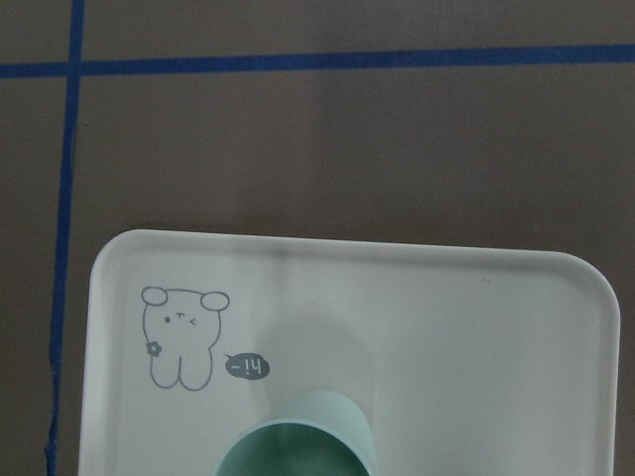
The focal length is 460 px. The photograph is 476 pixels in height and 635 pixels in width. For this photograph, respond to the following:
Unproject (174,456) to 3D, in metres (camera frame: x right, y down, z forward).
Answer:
(-0.092, 0.141, 0.293)

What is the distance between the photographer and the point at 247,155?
29.5 centimetres

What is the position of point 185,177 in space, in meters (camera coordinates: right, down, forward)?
(-0.088, -0.039, 0.302)

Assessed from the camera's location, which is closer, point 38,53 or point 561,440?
point 561,440

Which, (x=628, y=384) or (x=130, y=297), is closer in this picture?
(x=628, y=384)

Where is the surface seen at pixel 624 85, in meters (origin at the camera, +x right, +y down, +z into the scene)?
(0.174, -0.085, 0.258)

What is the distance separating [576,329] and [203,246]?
22.5 cm

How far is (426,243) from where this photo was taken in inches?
10.82

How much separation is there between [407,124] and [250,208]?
11.1cm

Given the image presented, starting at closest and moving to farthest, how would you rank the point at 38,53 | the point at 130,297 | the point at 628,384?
the point at 628,384 → the point at 130,297 → the point at 38,53

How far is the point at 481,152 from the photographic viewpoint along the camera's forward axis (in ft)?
0.888

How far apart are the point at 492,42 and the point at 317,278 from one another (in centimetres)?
17.6

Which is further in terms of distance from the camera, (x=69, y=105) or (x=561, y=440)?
(x=69, y=105)

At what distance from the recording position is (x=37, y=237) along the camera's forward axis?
31.9 cm

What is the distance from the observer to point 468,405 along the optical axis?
26.4cm

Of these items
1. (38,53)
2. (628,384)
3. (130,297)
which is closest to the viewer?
(628,384)

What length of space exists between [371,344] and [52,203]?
23.8cm

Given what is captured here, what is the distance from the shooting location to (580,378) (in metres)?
0.254

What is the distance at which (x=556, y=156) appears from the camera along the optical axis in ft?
0.865

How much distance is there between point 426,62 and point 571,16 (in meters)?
0.085

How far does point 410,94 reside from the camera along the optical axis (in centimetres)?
27.8

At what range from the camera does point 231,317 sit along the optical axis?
0.950ft

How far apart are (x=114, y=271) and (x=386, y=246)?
177 millimetres
